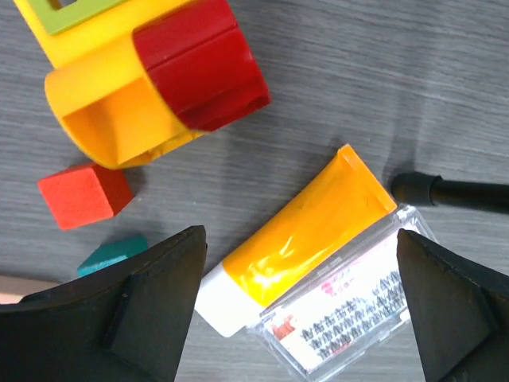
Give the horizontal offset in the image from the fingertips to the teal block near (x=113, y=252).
left 9.2 cm
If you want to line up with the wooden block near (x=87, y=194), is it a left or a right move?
left
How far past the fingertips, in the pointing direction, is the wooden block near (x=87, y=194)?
about 1.2 cm
